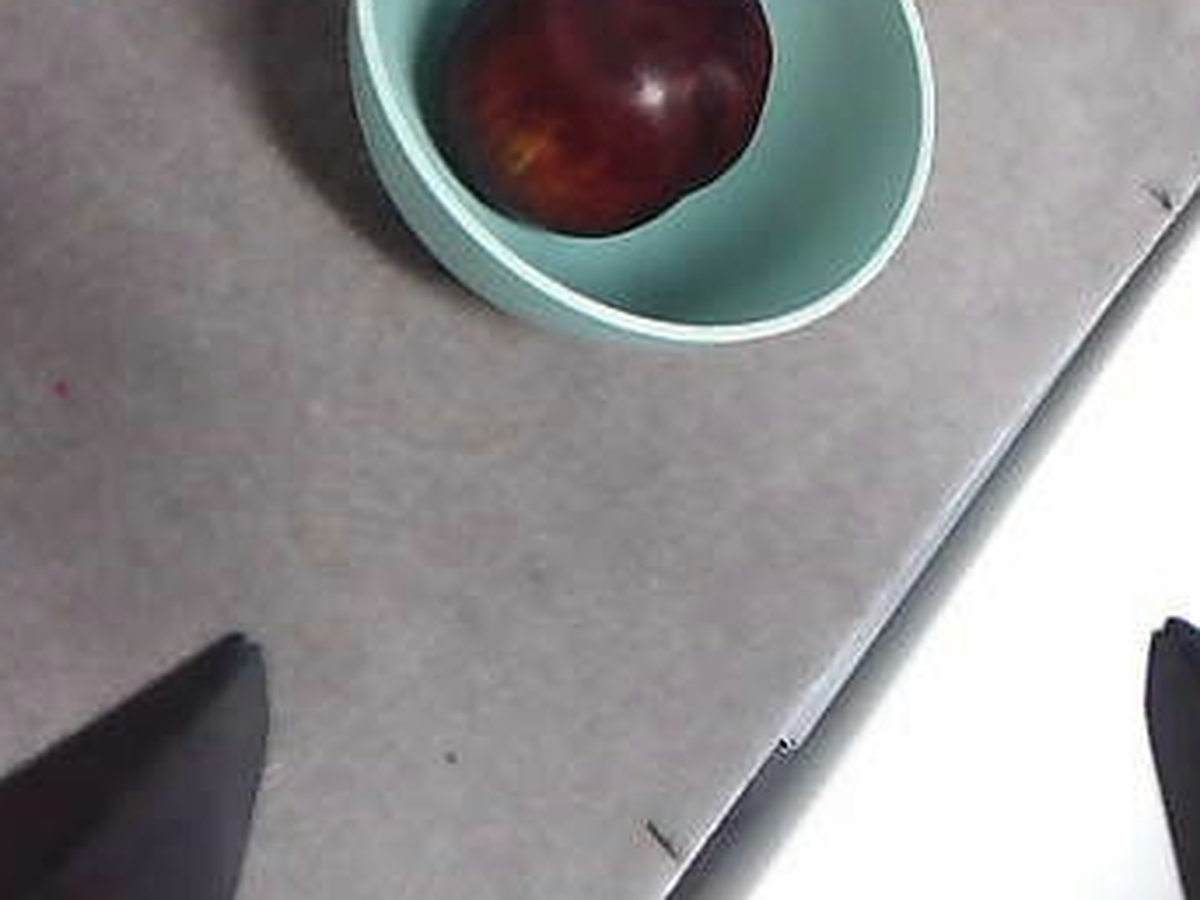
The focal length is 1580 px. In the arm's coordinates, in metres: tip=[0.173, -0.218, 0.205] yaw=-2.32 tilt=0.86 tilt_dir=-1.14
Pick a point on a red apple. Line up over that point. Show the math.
Red apple: pixel (610, 57)
Going straight down, the gripper lands at: (286, 860)
Offset right in the image ≈ 0.032 m
Offset up in the image ≈ 0.135 m
Image right, in the arm's axes = (cos(yaw), sin(yaw)) = (cos(-2.32), sin(-2.32)) = (-0.681, -0.732)
Image up, in the arm's axes = (-sin(yaw), cos(yaw)) = (0.732, -0.681)
Move = offset right · image right + offset up · image up = 0.032 · (-0.681, -0.732) + 0.135 · (0.732, -0.681) = (0.077, -0.115) m
Goal = tip + move = (0.173, -0.218) + (0.077, -0.115) = (0.250, -0.333) m
Length of the move = √(0.077² + (-0.115)²) = 0.138 m
Lined up already (within 0.02 m)? 0.138 ≥ 0.02, so no
